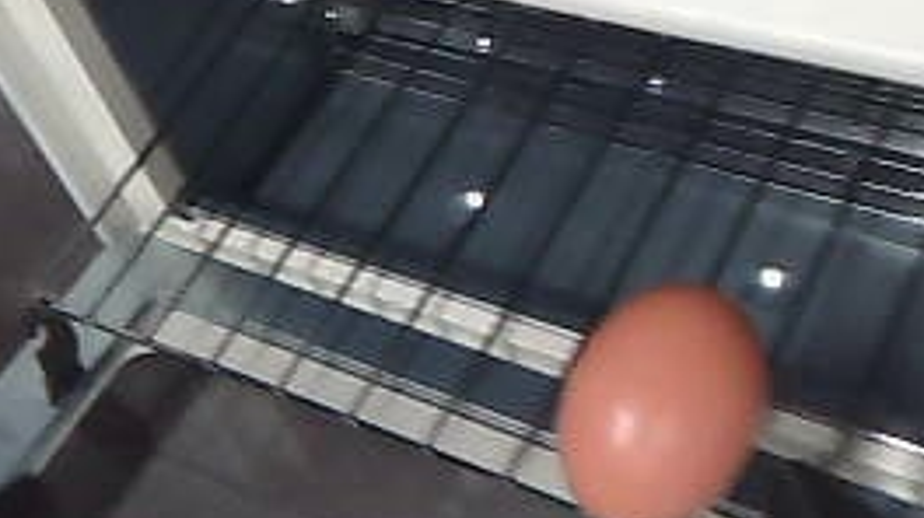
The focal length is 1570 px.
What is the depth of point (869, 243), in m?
0.467
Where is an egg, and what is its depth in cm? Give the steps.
Pixel: (666, 393)
Opposite edges: (558, 407), (768, 407)
Apparent size = 768 − 558 = 210 px
Physical size ≈ 4.9 cm
Depth = focal length × physical size / apparent size = 1570 × 4.9 / 210 = 36.6 cm
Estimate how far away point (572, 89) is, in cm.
53.3
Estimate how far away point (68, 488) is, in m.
0.507
